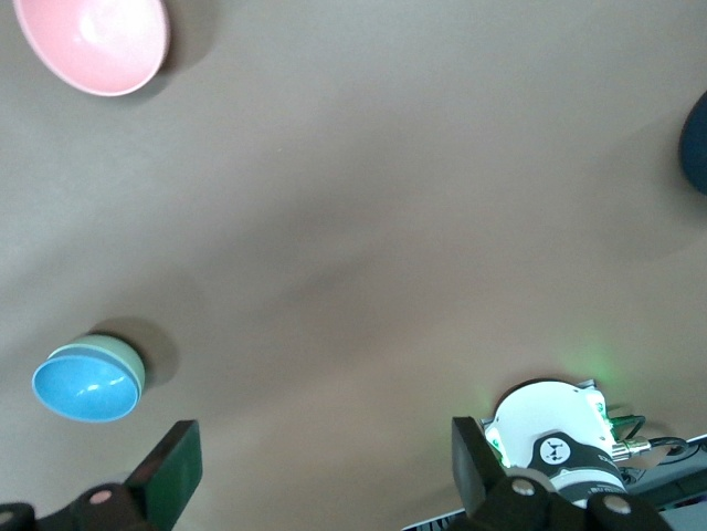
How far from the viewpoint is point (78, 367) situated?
616mm

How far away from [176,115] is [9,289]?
37.4 centimetres

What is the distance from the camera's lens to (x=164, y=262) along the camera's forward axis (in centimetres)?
57.3

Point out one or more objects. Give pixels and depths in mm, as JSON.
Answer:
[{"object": "pink bowl", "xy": [94, 39], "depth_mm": 433}]

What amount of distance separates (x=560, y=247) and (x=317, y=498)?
625 mm

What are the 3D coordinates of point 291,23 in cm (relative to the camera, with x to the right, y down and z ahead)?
(-6.7, -24.9, 43.5)

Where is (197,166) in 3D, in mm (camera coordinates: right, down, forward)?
(-190, -120, 510)

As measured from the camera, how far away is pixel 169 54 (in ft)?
1.49

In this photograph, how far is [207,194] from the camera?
0.53 m

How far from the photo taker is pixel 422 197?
516 mm

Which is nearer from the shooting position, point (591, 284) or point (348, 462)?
point (591, 284)

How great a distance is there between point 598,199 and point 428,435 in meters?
0.45

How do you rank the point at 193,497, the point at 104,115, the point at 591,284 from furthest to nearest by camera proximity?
the point at 193,497, the point at 591,284, the point at 104,115

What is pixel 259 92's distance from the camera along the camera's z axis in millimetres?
468

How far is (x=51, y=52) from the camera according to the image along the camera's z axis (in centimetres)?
42.0

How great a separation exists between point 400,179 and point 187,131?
25.3 centimetres

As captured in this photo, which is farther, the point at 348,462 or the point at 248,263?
the point at 348,462

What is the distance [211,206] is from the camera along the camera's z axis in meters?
0.53
